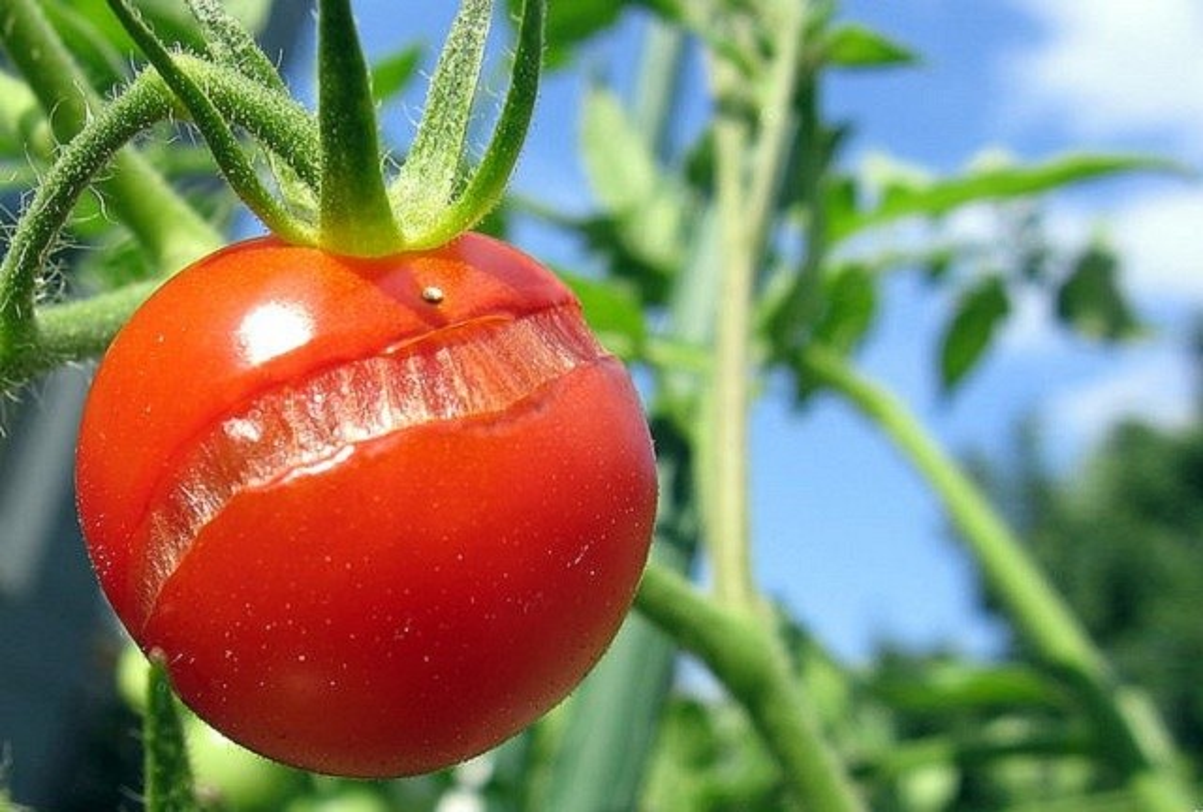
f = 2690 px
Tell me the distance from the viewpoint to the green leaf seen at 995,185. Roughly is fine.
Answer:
494 millimetres
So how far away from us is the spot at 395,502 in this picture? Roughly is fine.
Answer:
247 millimetres
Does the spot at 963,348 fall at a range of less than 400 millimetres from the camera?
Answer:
No
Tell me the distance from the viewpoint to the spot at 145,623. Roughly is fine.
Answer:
255 millimetres
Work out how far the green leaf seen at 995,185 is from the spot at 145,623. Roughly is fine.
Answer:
273 millimetres
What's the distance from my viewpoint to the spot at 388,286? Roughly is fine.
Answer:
256 millimetres
